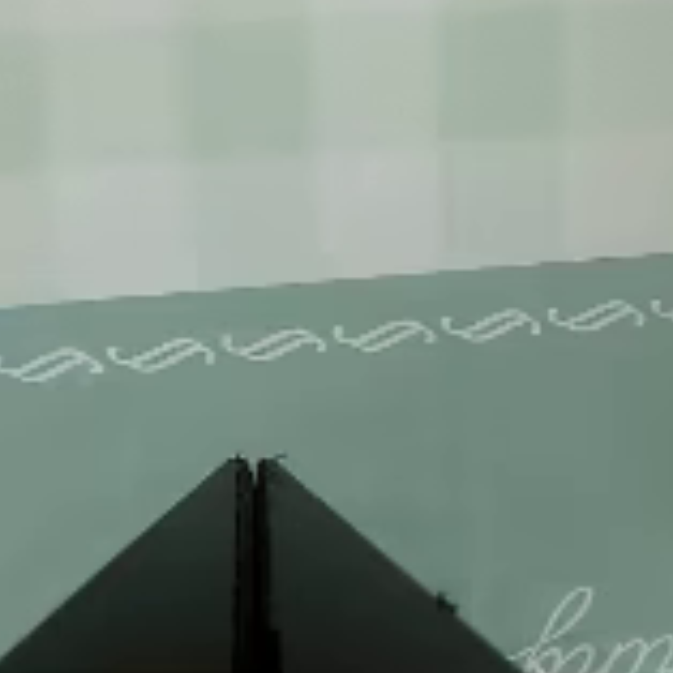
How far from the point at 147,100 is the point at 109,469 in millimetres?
114

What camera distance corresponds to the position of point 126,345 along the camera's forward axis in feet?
1.035

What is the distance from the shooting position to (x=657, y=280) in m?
0.346

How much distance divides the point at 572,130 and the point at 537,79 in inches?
0.78

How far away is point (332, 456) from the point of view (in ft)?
1.091

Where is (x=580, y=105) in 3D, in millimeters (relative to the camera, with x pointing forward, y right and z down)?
(331, 77, -73)

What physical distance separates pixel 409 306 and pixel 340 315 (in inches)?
0.88

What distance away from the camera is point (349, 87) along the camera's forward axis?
0.317m

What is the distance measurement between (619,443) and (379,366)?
8.7 cm

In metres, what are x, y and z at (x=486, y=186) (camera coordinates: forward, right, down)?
(0.330, 0.047, -0.047)

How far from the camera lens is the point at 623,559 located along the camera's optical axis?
1.174ft

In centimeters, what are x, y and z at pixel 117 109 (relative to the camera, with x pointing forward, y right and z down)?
(30.4, -6.5, -6.8)

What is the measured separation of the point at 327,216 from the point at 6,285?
0.101 meters

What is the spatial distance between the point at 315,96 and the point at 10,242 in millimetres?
102

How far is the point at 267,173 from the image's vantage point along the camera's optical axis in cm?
31.6

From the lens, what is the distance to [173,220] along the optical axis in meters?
0.313

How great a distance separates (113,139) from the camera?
0.305 meters

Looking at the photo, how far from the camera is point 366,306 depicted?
1.077 feet
